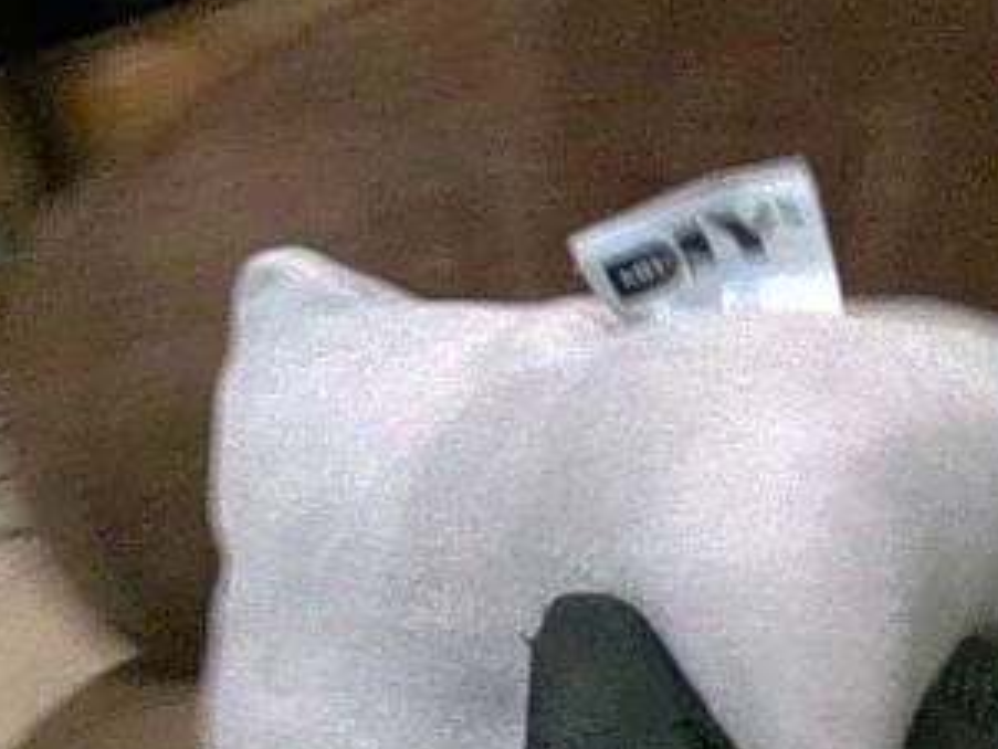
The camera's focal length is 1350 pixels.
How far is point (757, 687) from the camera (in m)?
0.073
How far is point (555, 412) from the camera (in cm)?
11.1
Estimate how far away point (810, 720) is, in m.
0.071
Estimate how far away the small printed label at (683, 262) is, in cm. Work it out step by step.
True size ≈ 11.9 cm
Opposite edges: (589, 283), (825, 233)
Apparent size = √((825 − 589)² + (283 − 233)²) = 241 px
Distance from the camera = focal length × true size ÷ apparent size = 1350 × 11.9 ÷ 241 = 66.7 cm
